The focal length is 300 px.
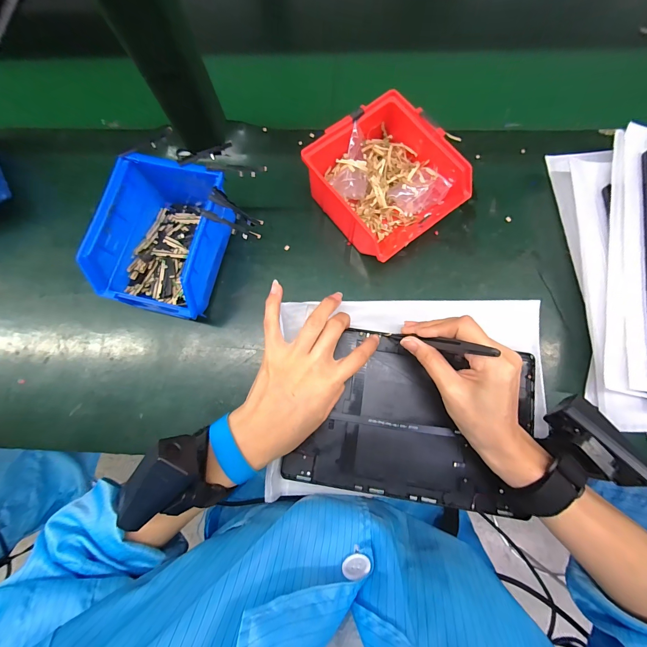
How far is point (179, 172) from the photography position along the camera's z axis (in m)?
0.329

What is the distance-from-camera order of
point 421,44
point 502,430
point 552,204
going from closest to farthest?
point 502,430
point 552,204
point 421,44

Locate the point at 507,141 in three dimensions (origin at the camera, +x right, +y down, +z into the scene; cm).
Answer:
(22.2, -22.0, 35.6)

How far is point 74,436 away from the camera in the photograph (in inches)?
11.91

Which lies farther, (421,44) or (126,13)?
(421,44)

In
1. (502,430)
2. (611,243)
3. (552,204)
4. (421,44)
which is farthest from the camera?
(421,44)

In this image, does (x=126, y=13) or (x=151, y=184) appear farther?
(x=151, y=184)

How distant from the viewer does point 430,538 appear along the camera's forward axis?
0.262 meters

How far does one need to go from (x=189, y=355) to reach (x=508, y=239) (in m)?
0.377

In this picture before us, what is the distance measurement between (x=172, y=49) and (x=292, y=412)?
1.109 ft

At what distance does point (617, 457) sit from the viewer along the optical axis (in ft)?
0.734

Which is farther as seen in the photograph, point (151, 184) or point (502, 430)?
point (151, 184)

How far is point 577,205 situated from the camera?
320 millimetres

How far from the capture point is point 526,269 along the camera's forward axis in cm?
32.8

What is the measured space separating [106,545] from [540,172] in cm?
55.6

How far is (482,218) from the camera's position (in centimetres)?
33.9

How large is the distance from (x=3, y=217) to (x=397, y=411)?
1.697ft

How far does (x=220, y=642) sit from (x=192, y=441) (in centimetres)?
11.1

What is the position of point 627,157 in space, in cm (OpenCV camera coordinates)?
(31.8, -17.3, 30.8)

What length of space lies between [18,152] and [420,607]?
2.032 feet

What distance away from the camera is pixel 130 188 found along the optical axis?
0.296m

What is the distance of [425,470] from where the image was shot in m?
0.285

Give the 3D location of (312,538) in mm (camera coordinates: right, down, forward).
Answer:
(-8, 157, 216)
